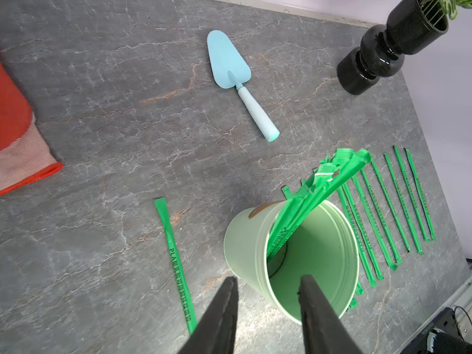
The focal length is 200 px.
How far forward, along the gripper's axis, is the glossy black pot @ <417, 21> from the tips of the jaws?
=> The glossy black pot @ <417, 21>: 33.6cm.
If the gripper moves 9cm in the direction it points, is it still short of the straw @ <159, 202>, or not?
=> Yep
What three-part shift, in the hand's frame, reaches the pale blue trowel @ <230, 68>?
=> 6.2cm left, 8.6cm up and 33.3cm forward to get there.
